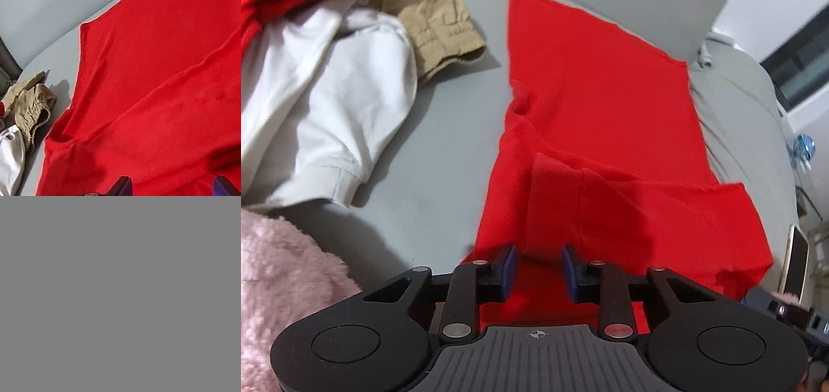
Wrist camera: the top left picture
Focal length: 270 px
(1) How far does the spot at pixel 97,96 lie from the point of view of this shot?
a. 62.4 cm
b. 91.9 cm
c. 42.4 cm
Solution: c. 42.4 cm
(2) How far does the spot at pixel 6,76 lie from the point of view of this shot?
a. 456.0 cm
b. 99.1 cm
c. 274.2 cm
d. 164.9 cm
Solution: b. 99.1 cm
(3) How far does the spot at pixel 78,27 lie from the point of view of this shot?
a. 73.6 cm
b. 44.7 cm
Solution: a. 73.6 cm
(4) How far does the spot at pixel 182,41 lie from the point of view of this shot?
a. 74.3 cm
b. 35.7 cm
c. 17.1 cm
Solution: b. 35.7 cm
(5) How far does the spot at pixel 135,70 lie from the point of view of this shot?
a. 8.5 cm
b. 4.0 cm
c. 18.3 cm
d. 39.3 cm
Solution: d. 39.3 cm
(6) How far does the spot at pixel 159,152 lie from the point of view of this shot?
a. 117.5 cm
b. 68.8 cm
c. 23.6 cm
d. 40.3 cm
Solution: c. 23.6 cm
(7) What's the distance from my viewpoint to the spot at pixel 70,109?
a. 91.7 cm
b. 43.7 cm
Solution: b. 43.7 cm
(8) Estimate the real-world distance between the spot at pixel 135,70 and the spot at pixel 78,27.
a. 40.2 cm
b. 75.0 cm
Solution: a. 40.2 cm
